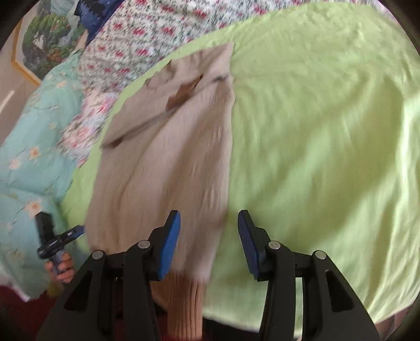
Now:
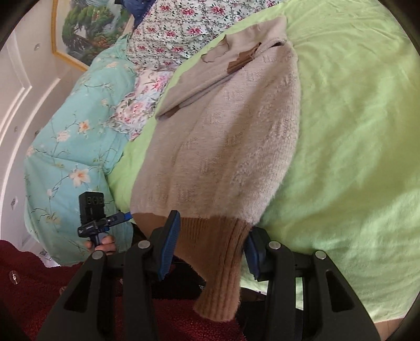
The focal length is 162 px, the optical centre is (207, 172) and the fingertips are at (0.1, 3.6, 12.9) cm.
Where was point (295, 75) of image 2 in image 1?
[228, 128]
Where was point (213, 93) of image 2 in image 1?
[152, 131]
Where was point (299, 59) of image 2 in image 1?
[235, 104]
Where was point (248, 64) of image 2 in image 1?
[185, 102]
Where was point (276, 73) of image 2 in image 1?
[210, 120]
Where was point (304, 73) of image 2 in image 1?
[238, 122]
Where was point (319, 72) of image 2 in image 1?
[252, 127]
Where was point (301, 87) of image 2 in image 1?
[232, 142]
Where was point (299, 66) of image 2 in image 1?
[233, 114]
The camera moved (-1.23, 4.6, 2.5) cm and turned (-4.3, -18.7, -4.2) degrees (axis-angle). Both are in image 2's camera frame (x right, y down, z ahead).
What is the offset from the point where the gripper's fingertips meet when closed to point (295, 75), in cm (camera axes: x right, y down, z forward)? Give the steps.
Same point in image 1: (228, 128)
Lens distortion: too large to triangulate
Depth by eye ≈ 12.8 cm
Right of the camera ≈ 9.1 cm
Down from the camera ≈ -10.1 cm
From the fingertips = (right, down, depth) - fingertips = (9.1, -10.1, 12.8) - (0.1, 3.6, 12.9) = (9.0, -13.7, -0.1) cm
Between the fingers? no
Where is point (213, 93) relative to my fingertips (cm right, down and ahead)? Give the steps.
Same point in image 1: (152, 131)
Lens distortion: too large to triangulate
Depth by eye ≈ 30.6 cm
Right of the camera ≈ 1.1 cm
Down from the camera ≈ -16.4 cm
From the fingertips = (right, down, depth) - fingertips = (1.1, -16.4, 30.6) - (0.1, 3.6, 12.9) = (1.0, -20.0, 17.7) cm
Between the fingers? no
